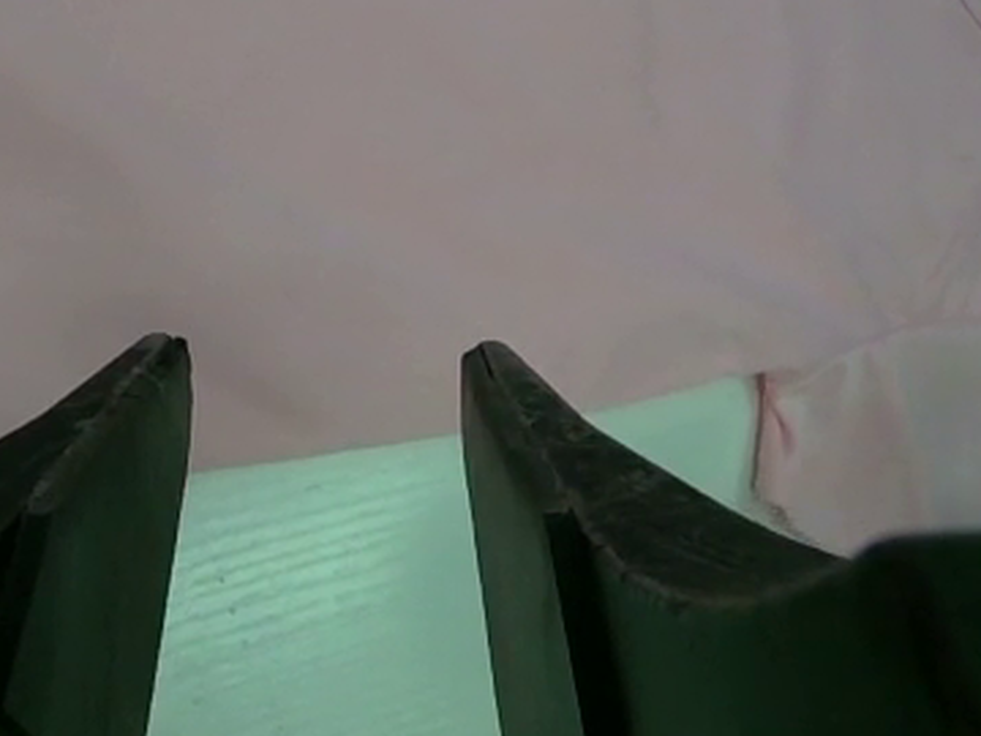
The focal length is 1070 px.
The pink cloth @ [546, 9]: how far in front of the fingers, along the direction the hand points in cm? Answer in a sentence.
The along-axis distance from the fingertips to the pink cloth works out to 19.1 centimetres.

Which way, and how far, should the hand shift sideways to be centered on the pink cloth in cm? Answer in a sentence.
For the fingers to line up with the pink cloth, the hand should shift 6.3 centimetres to the right.

